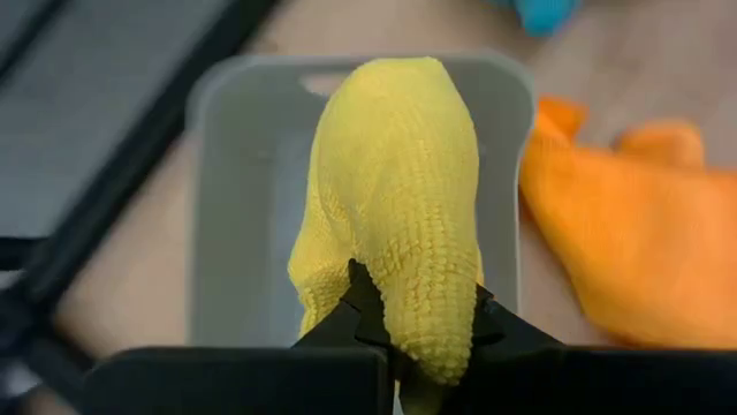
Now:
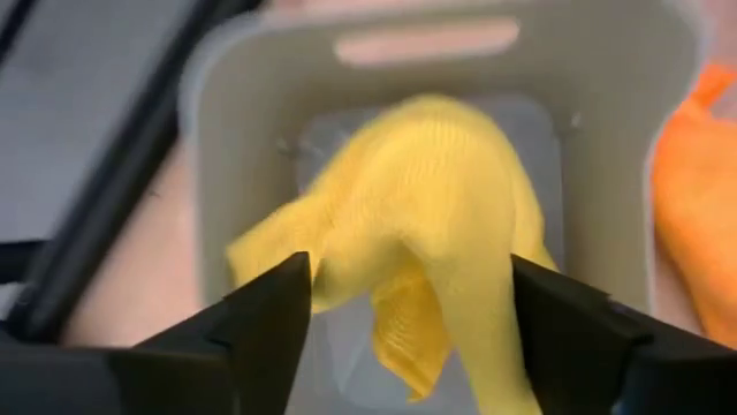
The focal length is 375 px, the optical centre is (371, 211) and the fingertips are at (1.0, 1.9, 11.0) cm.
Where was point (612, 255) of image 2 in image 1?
[496, 245]
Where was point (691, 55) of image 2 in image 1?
[528, 104]
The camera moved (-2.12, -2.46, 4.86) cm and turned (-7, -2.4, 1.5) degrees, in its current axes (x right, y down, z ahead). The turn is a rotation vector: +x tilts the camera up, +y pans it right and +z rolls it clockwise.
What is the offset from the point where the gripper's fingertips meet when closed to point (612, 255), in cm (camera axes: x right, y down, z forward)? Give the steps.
In image 1: (496, 245)
Lens distortion: small
Without the rotation = (496, 245) rotated by (7, 2.4, -1.5) degrees = (514, 196)
Disparity in x = 514 - 612 = -98 px
Pixels from centre = 514 - 371 = 143 px
Depth = (focal length × move right - pixels from centre × move ahead) / disparity = (375 × (-2.12) - 143 × 4.86) / (-98) = (-795 - 694.98) / (-98) = -1489.98 / (-98) = 15.2 cm
Right of the camera = (x - centre x) × depth / focal length = (612 - 371) × 15.2 / 375 = 9.8 cm
Down from the camera = (y - centre y) × depth / focal length = (255 - 211) × 15.2 / 375 = 1.8 cm
From the fingertips = (right, down, depth) - fingertips = (9.8, 1.8, 15.2) - (1.0, 1.9, 11.0) = (8.8, -0.1, 4.2) cm
If I closed now, would that point be between the fingertips? no
